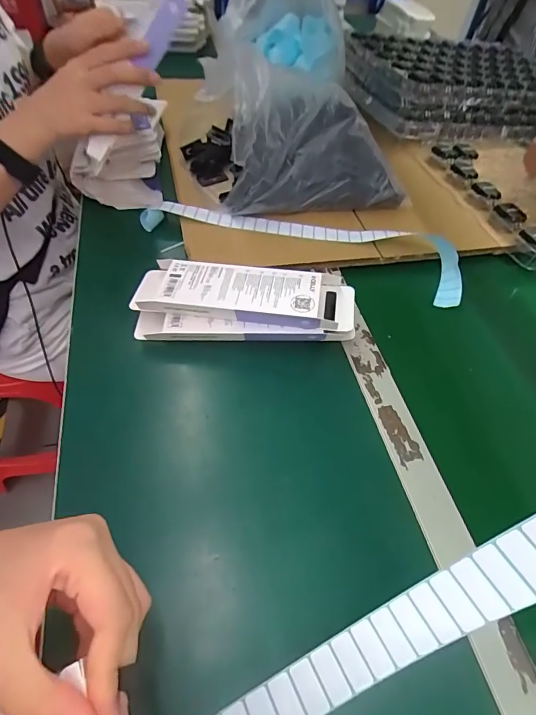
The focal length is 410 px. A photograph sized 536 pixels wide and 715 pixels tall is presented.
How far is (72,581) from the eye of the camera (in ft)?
0.597

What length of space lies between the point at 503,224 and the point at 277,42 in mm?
539

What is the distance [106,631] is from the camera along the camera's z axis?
0.595 ft

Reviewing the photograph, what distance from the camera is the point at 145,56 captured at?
451 mm

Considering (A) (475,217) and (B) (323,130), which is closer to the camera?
(B) (323,130)

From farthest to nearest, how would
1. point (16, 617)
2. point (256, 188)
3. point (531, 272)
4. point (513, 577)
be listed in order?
point (531, 272) → point (256, 188) → point (513, 577) → point (16, 617)

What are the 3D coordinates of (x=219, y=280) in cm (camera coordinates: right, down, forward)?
(-5.2, -8.3, 44.1)

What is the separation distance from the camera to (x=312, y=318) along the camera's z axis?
412 mm

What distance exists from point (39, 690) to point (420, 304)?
61.7 centimetres

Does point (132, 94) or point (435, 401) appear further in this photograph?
point (435, 401)

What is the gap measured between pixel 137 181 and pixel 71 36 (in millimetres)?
215

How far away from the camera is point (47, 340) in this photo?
0.694 metres

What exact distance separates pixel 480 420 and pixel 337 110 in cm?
54.0

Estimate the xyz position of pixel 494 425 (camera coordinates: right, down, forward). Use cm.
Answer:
(37.8, 11.3, 68.3)

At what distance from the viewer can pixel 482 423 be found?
69.0 centimetres

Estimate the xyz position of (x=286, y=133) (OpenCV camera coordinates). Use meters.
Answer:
(0.025, -0.300, 0.548)

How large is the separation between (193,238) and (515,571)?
1.705 feet

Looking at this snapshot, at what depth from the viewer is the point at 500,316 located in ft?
2.078

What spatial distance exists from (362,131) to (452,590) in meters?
0.594

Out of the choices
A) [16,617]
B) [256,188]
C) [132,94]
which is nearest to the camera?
[16,617]

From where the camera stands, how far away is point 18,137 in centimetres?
53.0

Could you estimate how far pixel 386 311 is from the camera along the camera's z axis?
65.4cm

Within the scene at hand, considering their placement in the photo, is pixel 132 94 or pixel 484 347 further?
pixel 484 347
